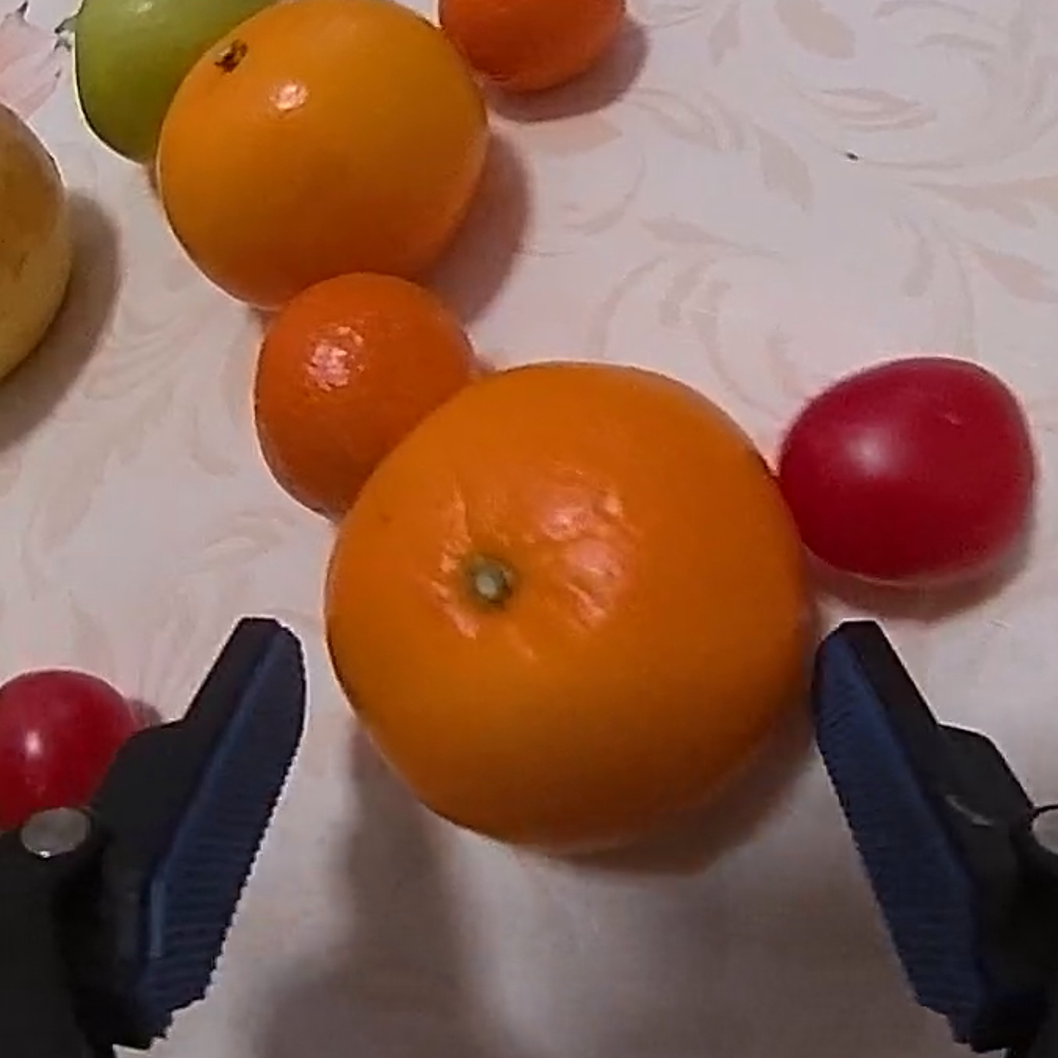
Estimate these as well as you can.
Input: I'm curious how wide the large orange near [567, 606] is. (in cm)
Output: Around 5.4 centimeters.
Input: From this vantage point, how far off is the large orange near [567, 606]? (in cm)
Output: Around 9.4 centimeters.
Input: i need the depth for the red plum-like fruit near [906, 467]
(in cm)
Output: Around 10.9 centimeters.
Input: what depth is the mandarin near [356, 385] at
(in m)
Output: Around 0.129 meters.
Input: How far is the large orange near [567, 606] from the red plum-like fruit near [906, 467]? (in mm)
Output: Around 45 millimeters.
